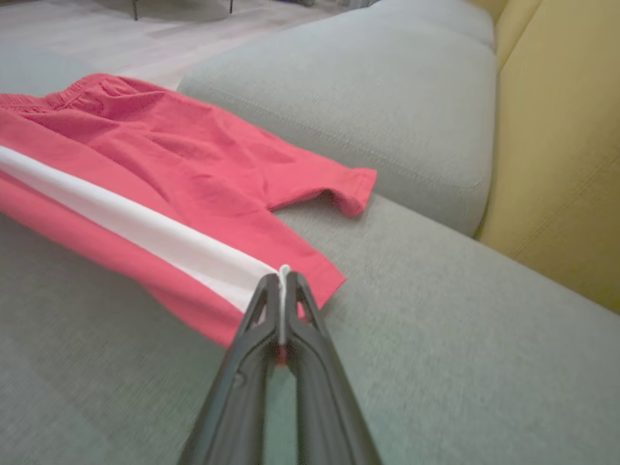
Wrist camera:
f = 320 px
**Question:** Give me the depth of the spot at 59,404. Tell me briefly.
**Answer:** 13.0 cm from the camera.

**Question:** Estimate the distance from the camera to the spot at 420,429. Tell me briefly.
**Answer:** The depth is 16.3 cm.

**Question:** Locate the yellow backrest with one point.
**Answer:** 595,141

